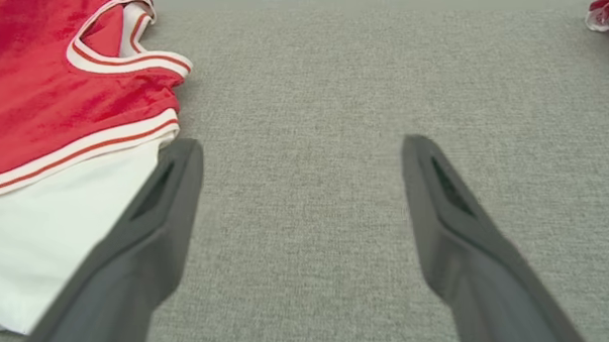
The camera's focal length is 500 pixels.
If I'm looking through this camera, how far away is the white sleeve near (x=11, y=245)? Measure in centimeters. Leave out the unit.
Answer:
23
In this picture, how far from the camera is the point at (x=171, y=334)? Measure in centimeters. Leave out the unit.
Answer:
21
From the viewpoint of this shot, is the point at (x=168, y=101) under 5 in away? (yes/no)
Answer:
No
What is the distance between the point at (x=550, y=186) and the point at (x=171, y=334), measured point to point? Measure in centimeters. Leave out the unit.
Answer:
18
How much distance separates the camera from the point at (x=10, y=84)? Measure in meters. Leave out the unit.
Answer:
0.34
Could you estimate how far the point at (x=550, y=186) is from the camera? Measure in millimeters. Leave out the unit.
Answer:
244
